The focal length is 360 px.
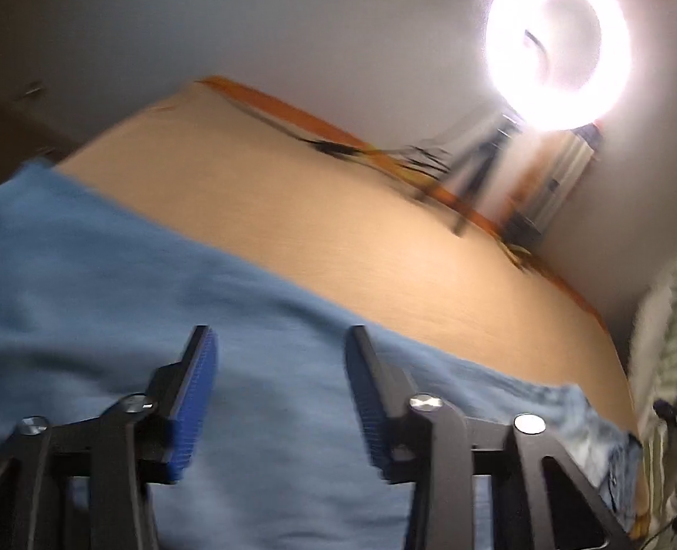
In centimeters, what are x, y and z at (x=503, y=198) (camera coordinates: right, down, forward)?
(32.5, -13.9, 63.8)

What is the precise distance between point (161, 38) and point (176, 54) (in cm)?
4.7

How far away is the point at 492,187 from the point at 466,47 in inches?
10.27

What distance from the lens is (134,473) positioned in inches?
2.13

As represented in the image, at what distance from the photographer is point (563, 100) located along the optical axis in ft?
1.451

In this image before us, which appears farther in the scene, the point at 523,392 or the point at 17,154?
the point at 17,154

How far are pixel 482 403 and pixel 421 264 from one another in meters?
0.189

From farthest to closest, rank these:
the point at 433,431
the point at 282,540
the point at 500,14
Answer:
the point at 500,14
the point at 282,540
the point at 433,431

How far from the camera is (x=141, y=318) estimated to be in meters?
0.225

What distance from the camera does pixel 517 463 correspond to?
66 millimetres

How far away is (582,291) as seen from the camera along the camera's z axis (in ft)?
2.413

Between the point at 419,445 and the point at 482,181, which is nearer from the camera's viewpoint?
the point at 419,445

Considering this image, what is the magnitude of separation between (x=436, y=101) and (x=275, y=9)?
0.319 metres

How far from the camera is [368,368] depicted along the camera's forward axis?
0.098 metres

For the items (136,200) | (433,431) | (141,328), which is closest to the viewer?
(433,431)

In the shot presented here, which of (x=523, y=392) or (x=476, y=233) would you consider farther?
(x=476, y=233)

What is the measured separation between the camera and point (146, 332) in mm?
220

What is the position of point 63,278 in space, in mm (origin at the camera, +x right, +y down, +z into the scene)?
(-193, 8, 201)

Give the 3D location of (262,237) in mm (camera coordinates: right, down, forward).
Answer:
(-74, -36, 345)

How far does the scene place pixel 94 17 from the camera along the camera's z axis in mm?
466

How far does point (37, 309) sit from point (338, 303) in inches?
9.91

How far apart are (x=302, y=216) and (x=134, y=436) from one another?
1.141 feet

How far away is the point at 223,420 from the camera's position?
212mm
